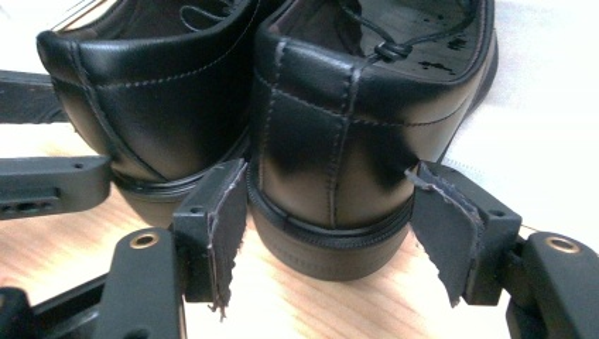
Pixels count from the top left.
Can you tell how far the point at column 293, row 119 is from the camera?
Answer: Approx. 0.08 m.
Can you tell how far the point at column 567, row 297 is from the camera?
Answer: Approx. 0.05 m.
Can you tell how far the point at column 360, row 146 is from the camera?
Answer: Approx. 0.08 m.
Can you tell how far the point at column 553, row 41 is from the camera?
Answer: Approx. 0.24 m.
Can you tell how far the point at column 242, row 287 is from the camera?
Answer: Approx. 0.16 m.
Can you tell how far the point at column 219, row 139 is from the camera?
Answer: Approx. 0.15 m.
